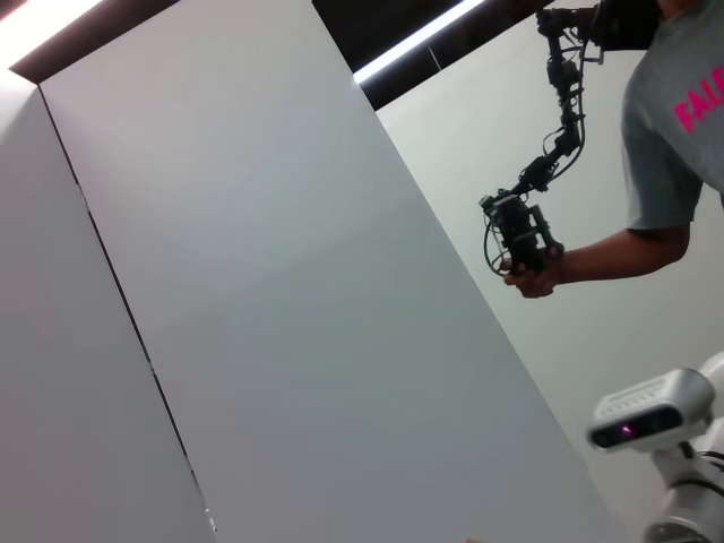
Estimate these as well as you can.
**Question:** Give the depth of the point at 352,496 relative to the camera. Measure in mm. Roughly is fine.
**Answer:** 792 millimetres

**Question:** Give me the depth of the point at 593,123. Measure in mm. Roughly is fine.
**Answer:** 2604 millimetres

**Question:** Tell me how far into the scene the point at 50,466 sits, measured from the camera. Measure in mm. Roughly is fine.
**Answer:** 658 millimetres

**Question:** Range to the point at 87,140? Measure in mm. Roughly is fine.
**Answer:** 983 millimetres

